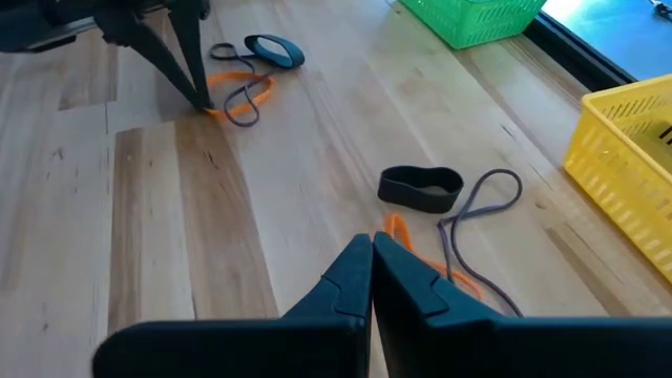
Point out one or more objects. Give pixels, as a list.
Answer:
- orange band [404,233]
- thin grey band [488,205]
- black band [420,186]

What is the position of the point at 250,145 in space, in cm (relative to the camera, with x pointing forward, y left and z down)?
(26.0, 7.0, -3.3)

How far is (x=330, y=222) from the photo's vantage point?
224 millimetres

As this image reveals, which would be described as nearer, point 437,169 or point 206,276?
point 206,276

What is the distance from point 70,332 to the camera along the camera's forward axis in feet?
0.588

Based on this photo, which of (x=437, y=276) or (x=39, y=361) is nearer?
(x=437, y=276)

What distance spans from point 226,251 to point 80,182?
0.122 meters

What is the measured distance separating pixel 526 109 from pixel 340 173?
17.7 cm

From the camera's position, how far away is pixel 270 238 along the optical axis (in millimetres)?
216

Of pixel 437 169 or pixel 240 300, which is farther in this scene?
pixel 437 169

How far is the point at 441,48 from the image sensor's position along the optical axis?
13.57 inches

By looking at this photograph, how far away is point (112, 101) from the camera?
284mm

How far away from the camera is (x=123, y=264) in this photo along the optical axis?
0.202 m

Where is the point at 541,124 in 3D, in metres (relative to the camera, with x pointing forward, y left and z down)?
(0.285, -0.166, -0.054)

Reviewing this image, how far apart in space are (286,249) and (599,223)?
21.0 cm

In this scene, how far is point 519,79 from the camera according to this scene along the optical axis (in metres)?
0.319

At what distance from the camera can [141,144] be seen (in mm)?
257

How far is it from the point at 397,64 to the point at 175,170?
0.716ft
